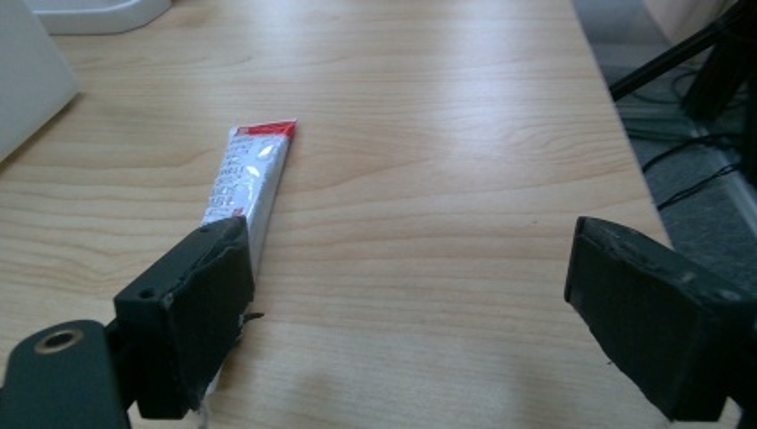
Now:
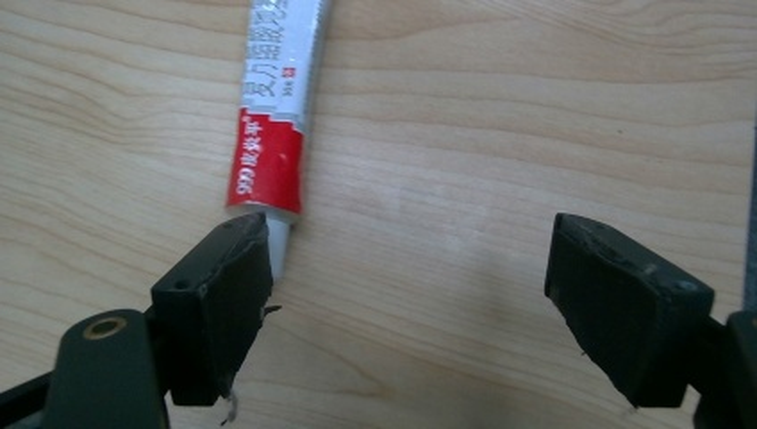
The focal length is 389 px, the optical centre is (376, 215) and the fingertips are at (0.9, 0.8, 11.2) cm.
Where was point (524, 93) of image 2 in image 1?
[443, 207]
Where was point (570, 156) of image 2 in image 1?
[494, 247]
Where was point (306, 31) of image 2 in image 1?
[255, 183]
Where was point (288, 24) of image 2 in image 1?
[241, 181]
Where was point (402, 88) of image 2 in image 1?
[340, 218]
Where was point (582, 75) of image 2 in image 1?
[490, 188]
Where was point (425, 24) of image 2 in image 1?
[357, 173]
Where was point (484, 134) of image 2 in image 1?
[413, 242]
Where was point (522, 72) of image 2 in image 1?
[438, 193]
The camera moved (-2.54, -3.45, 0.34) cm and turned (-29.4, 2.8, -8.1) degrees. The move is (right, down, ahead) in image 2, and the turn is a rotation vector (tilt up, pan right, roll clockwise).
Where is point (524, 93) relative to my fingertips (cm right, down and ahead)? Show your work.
In image 1: (443, 207)
Lens distortion: small
Corrected for the turn = (443, 207) rotated by (29.4, -2.8, 8.1) degrees = (448, -3)
Shift in y = -3 - 93 = -96 px
Pixels from centre = -3 - 215 = -218 px
Depth = (focal length × move down - pixels from centre × move ahead) / shift = (389 × (-3.45) - (-218) × 0.34) / (-96) = (-1342.05 - (-74.12)) / (-96) = -1267.93 / (-96) = 13.2 cm
Right of the camera = (x - centre x) × depth / focal length = (524 - 376) × 13.2 / 389 = 5.0 cm
Down from the camera = (y - centre y) × depth / focal length = (93 - 215) × 13.2 / 389 = -4.1 cm
From the fingertips = (right, down, depth) - fingertips = (5.0, -4.1, 13.2) - (0.9, 0.8, 11.2) = (4.1, -4.9, 2.0) cm
Between the fingers? no
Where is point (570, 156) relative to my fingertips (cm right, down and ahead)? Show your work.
In image 1: (494, 247)
Lens distortion: small
Corrected for the turn = (494, 247) rotated by (29.4, -2.8, 8.1) degrees = (491, 55)
Shift in y = 55 - 156 = -101 px
Pixels from centre = 55 - 215 = -160 px
Depth = (focal length × move down - pixels from centre × move ahead) / shift = (389 × (-3.45) - (-160) × 0.34) / (-101) = (-1342.05 - (-54.4)) / (-101) = -1287.65 / (-101) = 12.7 cm
Right of the camera = (x - centre x) × depth / focal length = (570 - 376) × 12.7 / 389 = 6.3 cm
Down from the camera = (y - centre y) × depth / focal length = (156 - 215) × 12.7 / 389 = -1.9 cm
From the fingertips = (right, down, depth) - fingertips = (6.3, -1.9, 12.7) - (0.9, 0.8, 11.2) = (5.4, -2.7, 1.5) cm
Between the fingers? no
